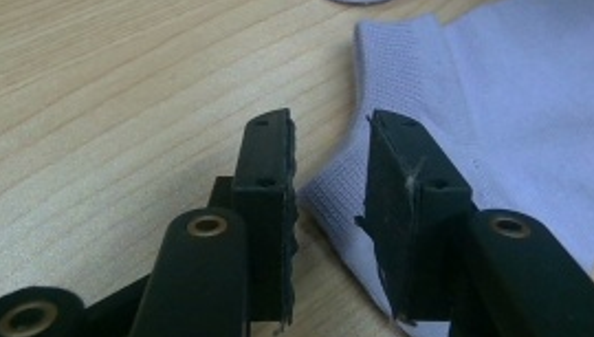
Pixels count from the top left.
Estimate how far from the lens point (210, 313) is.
5.7 centimeters
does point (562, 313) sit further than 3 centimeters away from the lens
yes
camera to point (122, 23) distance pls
14.2 centimeters
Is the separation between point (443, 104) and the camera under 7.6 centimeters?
no
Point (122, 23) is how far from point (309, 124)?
6.5 centimeters
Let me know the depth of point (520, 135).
14.2 centimeters
